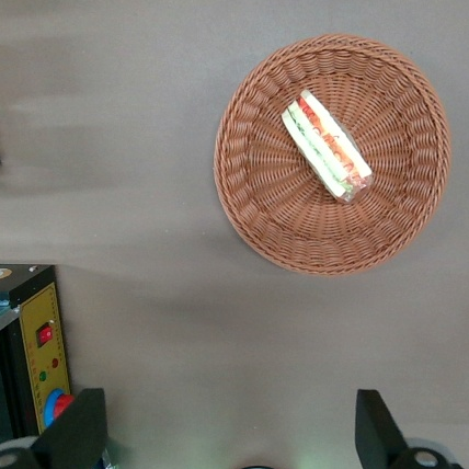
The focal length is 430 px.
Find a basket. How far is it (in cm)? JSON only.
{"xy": [278, 207], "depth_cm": 59.1}
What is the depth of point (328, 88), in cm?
54.5
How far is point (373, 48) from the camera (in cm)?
49.0
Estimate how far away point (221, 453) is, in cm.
72.2
